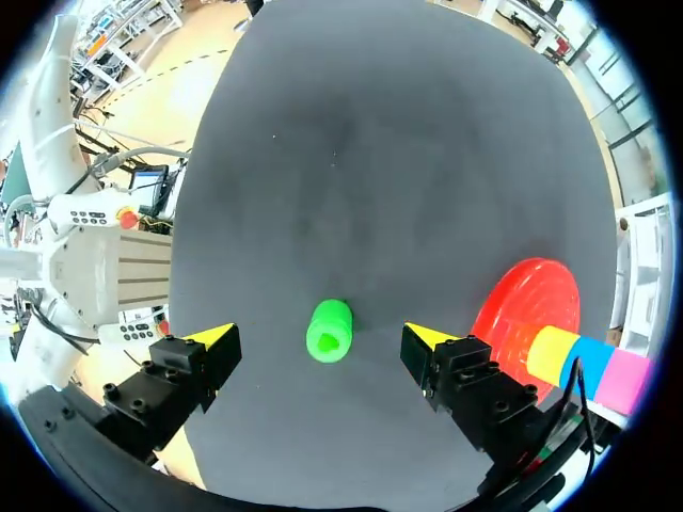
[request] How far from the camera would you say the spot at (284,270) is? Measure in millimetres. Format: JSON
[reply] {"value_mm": 163}
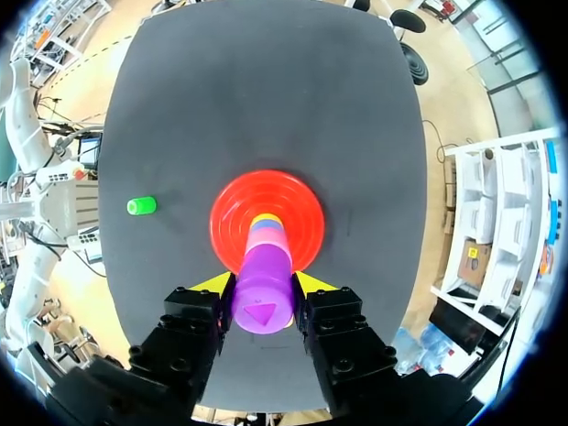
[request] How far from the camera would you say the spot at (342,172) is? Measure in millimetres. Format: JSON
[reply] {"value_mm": 293}
